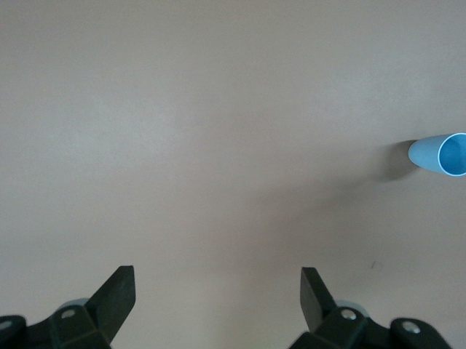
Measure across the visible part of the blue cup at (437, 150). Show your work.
True size ≈ 6.8 cm
Edge pixels: (437, 136), (437, 171)
Size in pixels = 171 - 136 = 35 px
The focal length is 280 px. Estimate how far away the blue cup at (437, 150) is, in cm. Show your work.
Distance from the camera = focal length * true size / size in pixels = 280 * 6.8 / 35 = 54.4 cm
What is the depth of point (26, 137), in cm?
57.8
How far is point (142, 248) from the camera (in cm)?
61.8
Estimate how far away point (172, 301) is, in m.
0.638
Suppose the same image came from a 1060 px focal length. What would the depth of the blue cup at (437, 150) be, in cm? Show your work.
Distance from the camera = focal length * true size / size in pixels = 1060 * 6.8 / 35 = 205.9 cm
